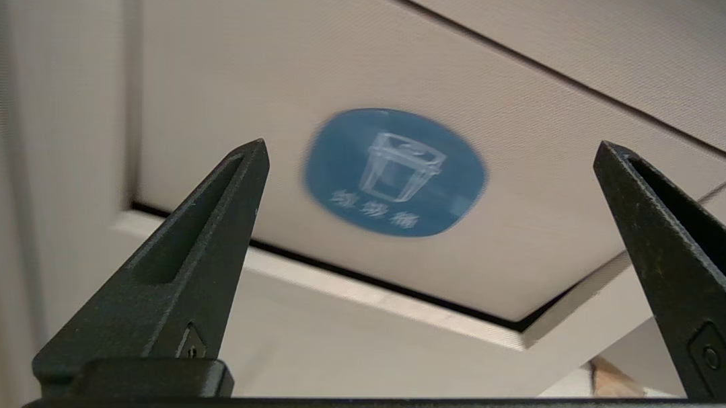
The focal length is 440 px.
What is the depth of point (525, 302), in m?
0.30
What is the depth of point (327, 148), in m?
0.21
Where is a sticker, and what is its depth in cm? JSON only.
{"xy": [393, 170], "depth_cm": 22.3}
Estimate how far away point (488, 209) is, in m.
0.24
